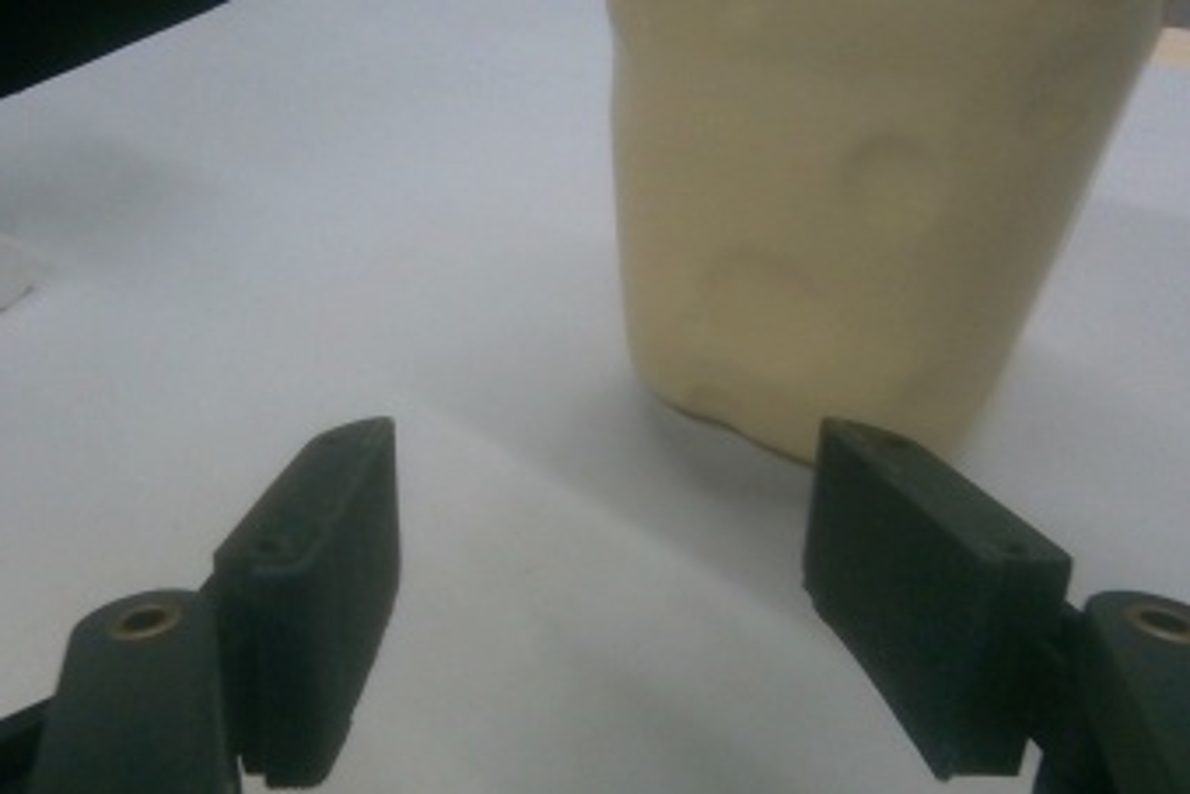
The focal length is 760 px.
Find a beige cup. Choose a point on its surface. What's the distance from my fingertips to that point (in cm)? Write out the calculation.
Where the fingertips would meet: pixel (598, 464), depth ≈ 11.2 cm
Beige cup: pixel (862, 138), depth ≈ 11.7 cm
Forward = object depth − fingertip depth = 11.7 − 11.2 = 0.5 cm
Right of the fingertips ≈ 4.1 cm
Down from the fingertips ≈ -5.0 cm
Distance = √(forward² + right² + down²) = √(0.5² + 4.1² + (-5.0)²) = 6.5 cm
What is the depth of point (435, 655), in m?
0.160
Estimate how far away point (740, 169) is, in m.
0.132
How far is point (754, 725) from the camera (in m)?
0.142
